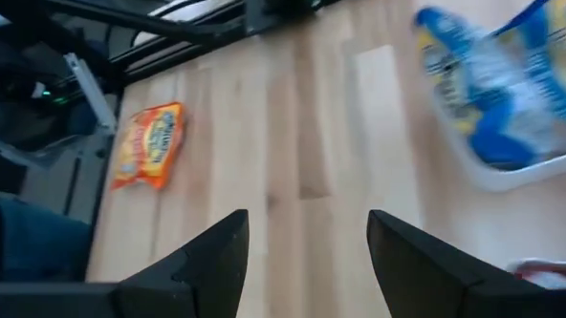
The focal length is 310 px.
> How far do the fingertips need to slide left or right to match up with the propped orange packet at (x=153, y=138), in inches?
Left by 8.1 inches
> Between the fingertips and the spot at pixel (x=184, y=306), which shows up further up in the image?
The fingertips
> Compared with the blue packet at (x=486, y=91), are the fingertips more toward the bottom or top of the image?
Bottom
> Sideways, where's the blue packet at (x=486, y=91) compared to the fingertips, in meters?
Right by 0.128 meters
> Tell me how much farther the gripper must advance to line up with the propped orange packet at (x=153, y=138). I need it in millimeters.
Approximately 363 millimeters
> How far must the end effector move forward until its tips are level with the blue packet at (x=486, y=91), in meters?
Approximately 0.116 meters
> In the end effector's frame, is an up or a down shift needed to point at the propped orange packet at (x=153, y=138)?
Down
